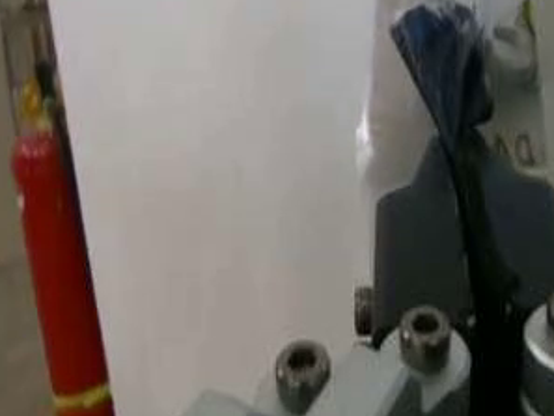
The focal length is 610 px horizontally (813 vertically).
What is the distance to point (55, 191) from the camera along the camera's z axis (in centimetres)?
103.1

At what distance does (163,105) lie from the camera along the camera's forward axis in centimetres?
80.0

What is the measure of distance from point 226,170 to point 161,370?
302mm

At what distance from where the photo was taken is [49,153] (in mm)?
1027

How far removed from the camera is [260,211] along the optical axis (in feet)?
2.306

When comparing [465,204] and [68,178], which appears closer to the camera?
[465,204]

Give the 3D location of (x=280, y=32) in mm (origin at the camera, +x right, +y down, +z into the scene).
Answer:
(5, -136, 627)

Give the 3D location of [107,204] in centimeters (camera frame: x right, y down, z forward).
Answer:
(-24.3, -0.6, 94.7)

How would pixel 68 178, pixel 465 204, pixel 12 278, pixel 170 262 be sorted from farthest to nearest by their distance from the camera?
pixel 12 278
pixel 68 178
pixel 170 262
pixel 465 204

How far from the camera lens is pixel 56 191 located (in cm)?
103.2

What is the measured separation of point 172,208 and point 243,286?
142 millimetres

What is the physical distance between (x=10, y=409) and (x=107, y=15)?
0.760m

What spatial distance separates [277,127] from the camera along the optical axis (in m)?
0.657

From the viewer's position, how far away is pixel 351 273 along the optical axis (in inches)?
24.51

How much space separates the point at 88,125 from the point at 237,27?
36.0cm

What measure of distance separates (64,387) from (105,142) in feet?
1.155

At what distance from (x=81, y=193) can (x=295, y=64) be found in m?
0.499

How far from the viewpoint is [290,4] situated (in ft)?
2.004

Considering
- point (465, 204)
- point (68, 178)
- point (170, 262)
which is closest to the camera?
point (465, 204)

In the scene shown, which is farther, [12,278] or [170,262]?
[12,278]

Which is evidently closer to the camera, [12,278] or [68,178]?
[68,178]

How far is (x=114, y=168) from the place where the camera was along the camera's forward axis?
91.5cm

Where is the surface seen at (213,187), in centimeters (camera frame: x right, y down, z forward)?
(-7.3, -1.9, 75.5)
